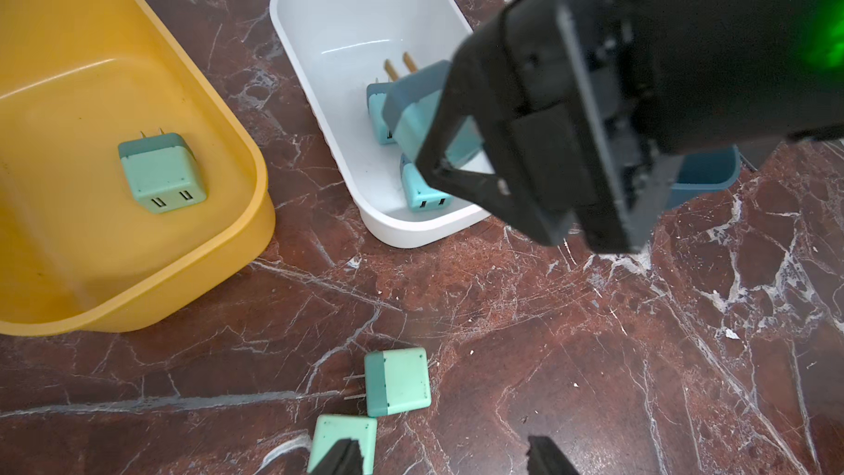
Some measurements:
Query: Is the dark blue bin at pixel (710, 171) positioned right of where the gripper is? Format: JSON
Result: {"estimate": true}
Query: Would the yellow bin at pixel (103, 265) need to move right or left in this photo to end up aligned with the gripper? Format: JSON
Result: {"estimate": "right"}
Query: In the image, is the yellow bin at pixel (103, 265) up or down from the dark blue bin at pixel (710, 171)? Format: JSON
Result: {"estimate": "down"}
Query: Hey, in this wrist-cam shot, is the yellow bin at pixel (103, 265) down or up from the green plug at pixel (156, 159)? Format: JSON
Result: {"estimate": "down"}
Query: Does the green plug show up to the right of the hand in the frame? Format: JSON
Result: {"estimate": false}
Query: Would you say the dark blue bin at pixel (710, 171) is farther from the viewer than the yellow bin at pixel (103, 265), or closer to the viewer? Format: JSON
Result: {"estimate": "farther"}
